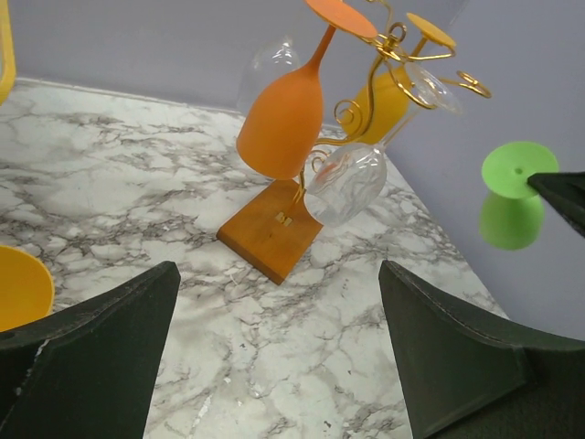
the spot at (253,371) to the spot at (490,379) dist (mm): 398
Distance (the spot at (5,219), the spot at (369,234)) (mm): 571
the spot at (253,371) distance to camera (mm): 426
